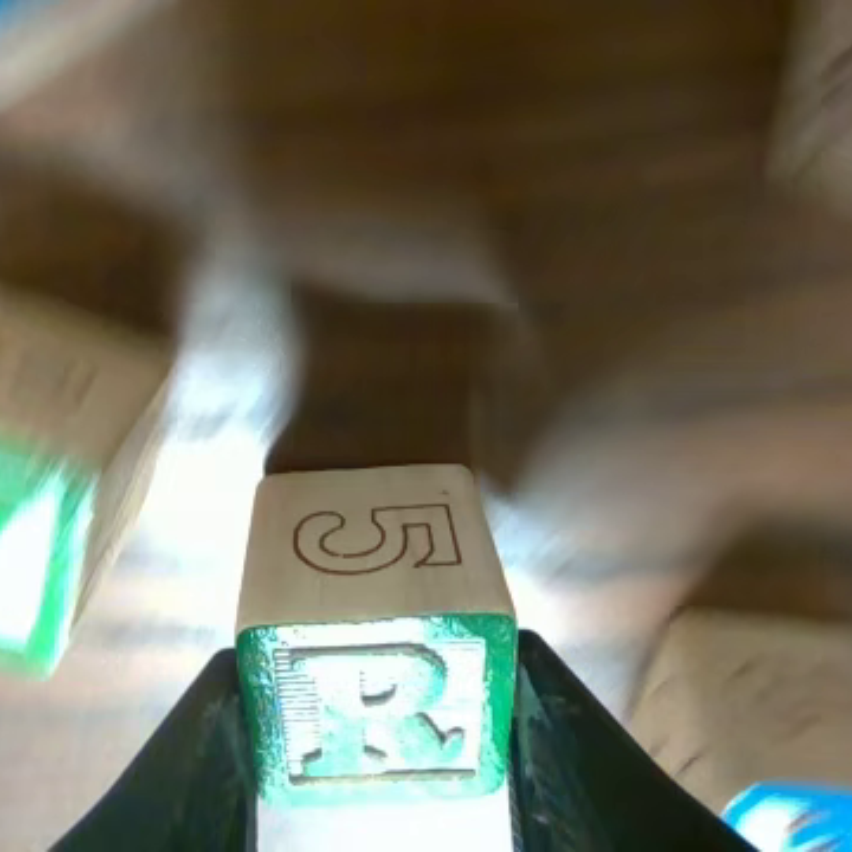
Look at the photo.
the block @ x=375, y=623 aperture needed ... 3.0 cm
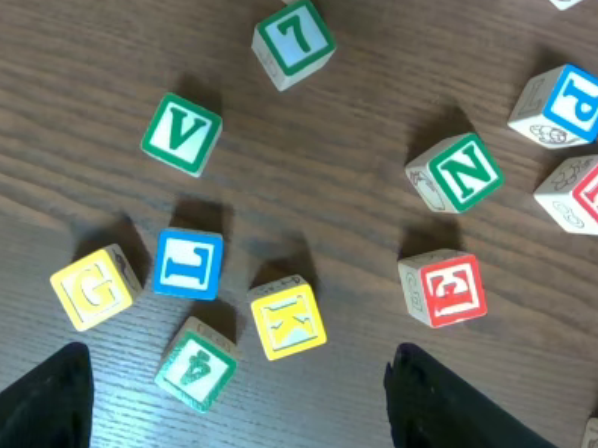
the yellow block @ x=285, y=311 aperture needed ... 2.9 cm
